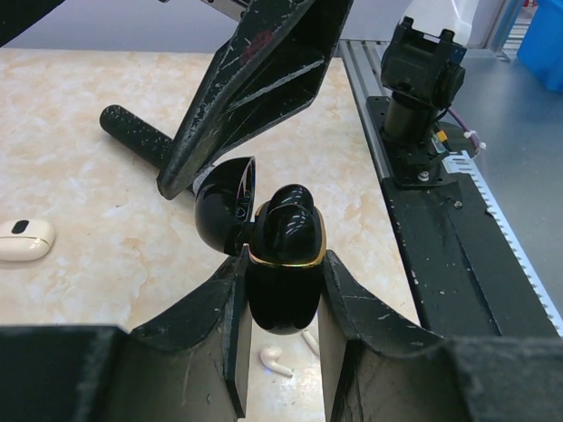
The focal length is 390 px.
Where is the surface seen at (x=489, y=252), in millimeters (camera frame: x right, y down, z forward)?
(217, 43, 407)

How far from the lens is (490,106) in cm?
61.1

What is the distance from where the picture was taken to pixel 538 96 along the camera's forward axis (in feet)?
2.091

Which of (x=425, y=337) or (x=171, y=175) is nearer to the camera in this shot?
(x=425, y=337)

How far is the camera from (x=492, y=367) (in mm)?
31

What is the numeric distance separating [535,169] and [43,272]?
0.588m

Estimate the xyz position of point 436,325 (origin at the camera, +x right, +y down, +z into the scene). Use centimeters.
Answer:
(14.0, 10.4, 35.3)

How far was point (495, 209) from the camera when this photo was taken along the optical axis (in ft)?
1.485

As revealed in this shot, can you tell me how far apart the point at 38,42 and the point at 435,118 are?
717mm

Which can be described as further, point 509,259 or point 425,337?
point 509,259

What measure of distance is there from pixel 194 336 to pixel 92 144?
1.650ft

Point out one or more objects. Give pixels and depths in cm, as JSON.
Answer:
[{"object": "smooth white oval case", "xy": [22, 239], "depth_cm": 36.8}, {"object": "mottled beige table", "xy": [30, 173], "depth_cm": 46.3}]

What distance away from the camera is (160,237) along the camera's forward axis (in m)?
0.407

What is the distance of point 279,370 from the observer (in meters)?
0.317

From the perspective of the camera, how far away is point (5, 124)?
1.723 feet

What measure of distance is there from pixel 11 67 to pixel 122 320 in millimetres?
529

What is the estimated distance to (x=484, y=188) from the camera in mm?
477

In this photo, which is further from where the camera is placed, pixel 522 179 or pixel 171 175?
pixel 522 179
